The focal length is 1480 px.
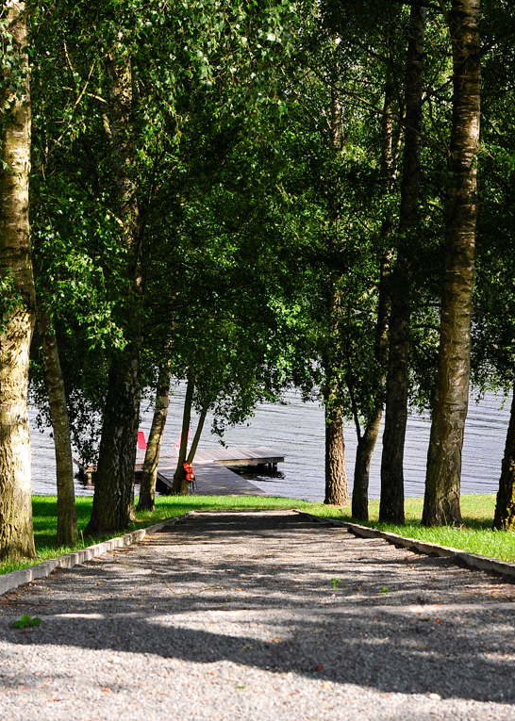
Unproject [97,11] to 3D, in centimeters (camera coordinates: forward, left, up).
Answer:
(1552, 167, 365)

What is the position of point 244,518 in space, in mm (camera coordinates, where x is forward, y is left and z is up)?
(32787, 281, -3499)

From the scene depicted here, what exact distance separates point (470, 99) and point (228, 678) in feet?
46.1

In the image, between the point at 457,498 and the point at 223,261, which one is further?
the point at 223,261

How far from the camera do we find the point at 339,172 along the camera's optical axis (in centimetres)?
2865

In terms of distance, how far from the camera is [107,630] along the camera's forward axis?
8.63 m

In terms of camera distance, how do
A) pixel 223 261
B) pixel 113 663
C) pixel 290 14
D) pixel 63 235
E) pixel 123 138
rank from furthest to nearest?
pixel 223 261
pixel 123 138
pixel 63 235
pixel 290 14
pixel 113 663

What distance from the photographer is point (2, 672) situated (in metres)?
7.09

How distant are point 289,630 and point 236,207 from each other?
66.9 ft

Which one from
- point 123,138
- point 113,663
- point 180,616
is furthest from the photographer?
point 123,138

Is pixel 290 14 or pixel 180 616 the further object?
pixel 290 14

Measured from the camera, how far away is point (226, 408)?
4425cm

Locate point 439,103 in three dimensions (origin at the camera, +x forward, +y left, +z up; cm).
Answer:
(2986, -365, 518)

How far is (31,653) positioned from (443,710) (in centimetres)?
247

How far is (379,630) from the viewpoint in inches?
331

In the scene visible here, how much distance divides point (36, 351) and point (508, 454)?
38.8 ft

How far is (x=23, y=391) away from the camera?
15.5 metres

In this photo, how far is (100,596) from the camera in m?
11.3

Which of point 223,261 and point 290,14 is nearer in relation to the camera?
point 290,14

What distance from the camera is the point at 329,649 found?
7706 millimetres

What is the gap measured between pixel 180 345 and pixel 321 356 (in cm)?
308

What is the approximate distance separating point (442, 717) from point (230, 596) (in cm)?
526

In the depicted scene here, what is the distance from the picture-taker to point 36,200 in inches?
715
